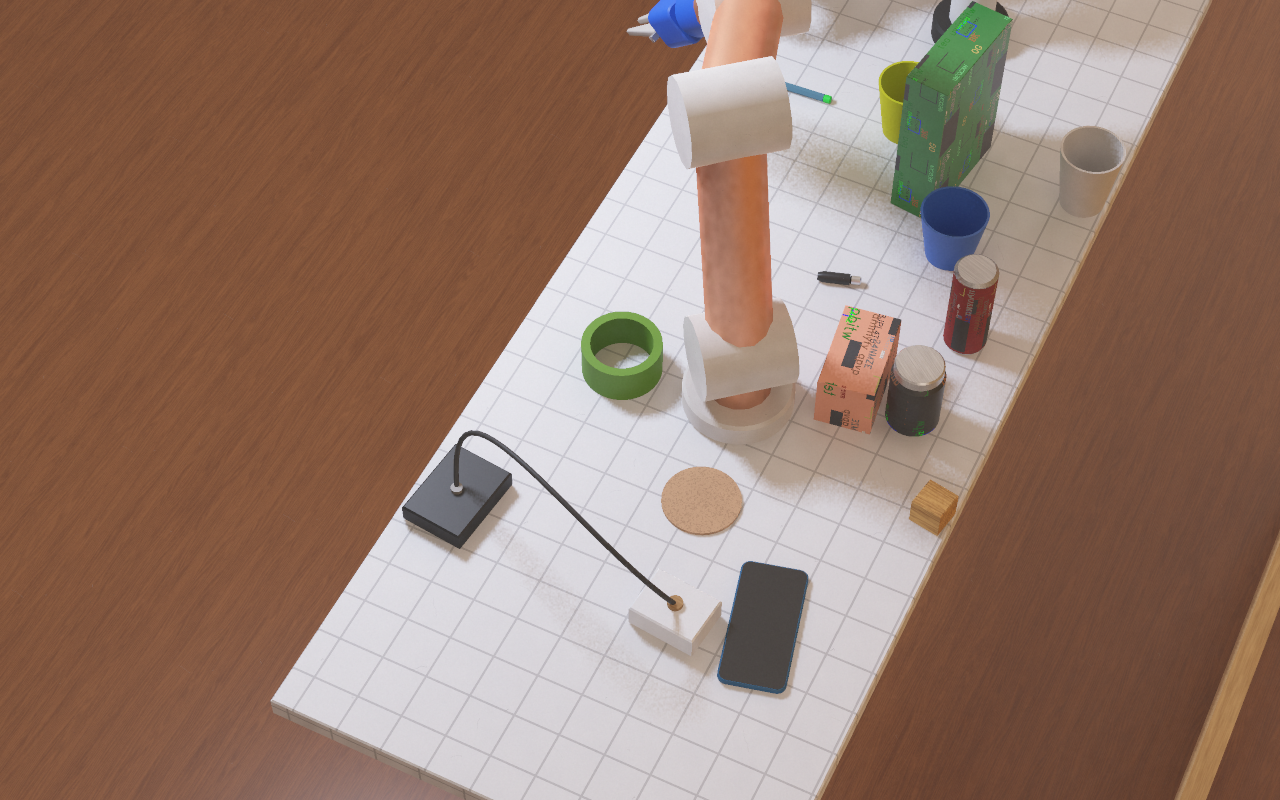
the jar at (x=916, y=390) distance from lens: 267 cm
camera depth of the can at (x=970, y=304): 274 cm
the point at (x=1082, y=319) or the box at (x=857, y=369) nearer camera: the box at (x=857, y=369)
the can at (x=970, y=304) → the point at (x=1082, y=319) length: 138 cm
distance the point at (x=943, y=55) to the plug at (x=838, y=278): 30 cm
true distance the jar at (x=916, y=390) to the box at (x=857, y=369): 8 cm
